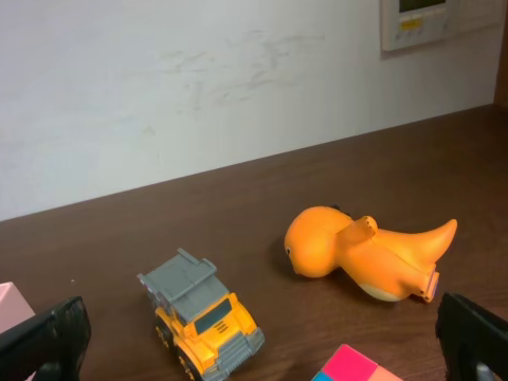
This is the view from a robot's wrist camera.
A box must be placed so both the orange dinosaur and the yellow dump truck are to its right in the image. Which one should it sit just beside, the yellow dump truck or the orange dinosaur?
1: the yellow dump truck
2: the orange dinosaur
1
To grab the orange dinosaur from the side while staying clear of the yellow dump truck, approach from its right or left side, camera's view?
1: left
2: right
2
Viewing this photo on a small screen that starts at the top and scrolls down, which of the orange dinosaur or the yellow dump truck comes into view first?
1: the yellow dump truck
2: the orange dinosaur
2
